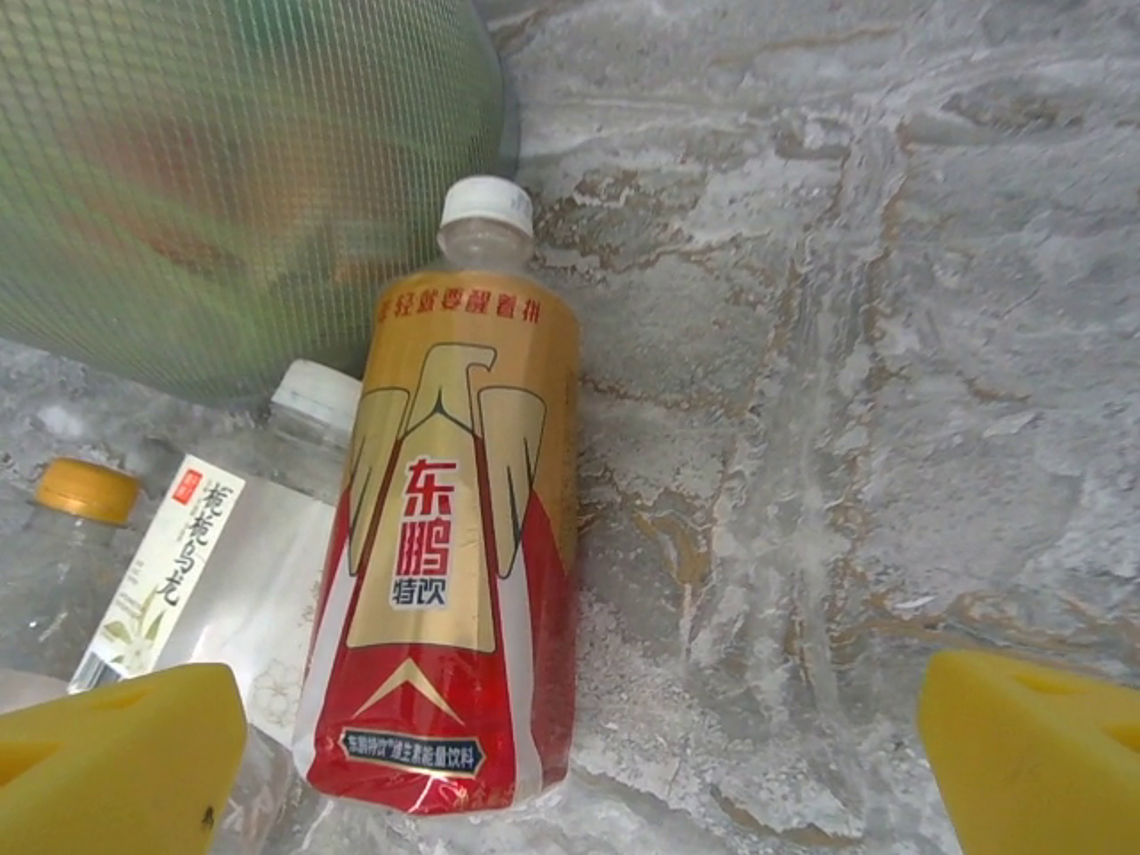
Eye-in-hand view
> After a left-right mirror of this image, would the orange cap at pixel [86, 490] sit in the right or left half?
right
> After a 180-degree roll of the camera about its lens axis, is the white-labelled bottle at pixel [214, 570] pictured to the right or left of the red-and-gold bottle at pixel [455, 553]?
right
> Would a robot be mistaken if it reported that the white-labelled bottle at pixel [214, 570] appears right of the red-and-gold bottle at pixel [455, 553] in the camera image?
yes
